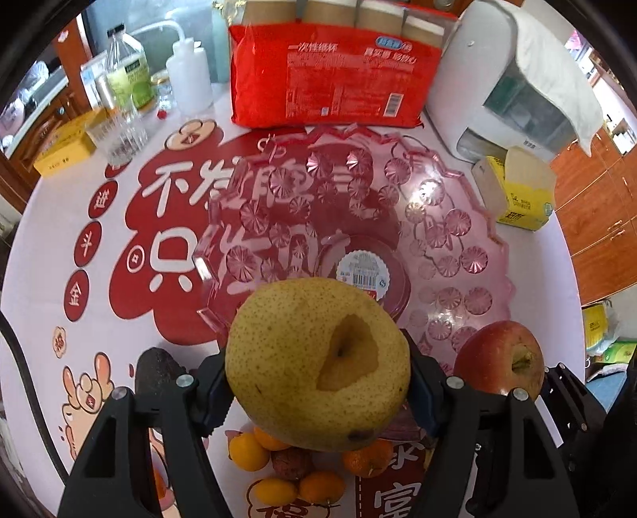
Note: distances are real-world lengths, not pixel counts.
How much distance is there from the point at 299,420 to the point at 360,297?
48mm

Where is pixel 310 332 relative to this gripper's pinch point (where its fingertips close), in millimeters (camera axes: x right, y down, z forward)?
(-2, -16, -58)

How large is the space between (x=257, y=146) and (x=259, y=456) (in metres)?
0.33

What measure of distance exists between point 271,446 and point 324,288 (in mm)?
147

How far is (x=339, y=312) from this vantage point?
0.260ft

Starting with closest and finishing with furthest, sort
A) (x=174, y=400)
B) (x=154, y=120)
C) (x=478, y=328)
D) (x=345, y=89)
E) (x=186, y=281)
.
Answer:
(x=174, y=400) → (x=478, y=328) → (x=186, y=281) → (x=345, y=89) → (x=154, y=120)

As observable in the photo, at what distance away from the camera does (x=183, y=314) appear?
202 mm

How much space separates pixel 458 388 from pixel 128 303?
0.27 metres

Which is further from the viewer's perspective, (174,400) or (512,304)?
(512,304)

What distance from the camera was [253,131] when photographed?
288mm

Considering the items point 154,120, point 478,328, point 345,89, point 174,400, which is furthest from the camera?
point 154,120

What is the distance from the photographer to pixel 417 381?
0.254 ft

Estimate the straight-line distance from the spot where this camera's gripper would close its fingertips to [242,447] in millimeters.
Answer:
120

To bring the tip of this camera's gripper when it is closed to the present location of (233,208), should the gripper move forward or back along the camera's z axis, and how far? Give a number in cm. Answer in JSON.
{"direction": "forward", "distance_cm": 4.8}

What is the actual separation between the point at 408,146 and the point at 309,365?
0.784ft

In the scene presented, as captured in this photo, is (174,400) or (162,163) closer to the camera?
(174,400)

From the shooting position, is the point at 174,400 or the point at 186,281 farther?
the point at 186,281

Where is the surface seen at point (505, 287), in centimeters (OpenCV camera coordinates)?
(17.6, 1.6, 17.9)

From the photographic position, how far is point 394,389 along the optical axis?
0.237 feet

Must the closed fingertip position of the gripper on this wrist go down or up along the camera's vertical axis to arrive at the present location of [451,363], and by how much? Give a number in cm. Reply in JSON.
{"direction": "down", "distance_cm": 4.5}

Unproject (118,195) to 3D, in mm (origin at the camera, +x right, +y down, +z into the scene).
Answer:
(-262, -99, 232)

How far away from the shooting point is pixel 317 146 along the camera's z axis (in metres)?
0.21

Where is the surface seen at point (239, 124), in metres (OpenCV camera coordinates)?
(-0.106, -0.199, 0.279)

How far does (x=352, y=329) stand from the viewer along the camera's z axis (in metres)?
0.08

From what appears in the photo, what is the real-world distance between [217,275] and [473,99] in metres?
0.36

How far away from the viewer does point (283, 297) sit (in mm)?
78

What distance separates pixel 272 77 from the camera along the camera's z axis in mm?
211
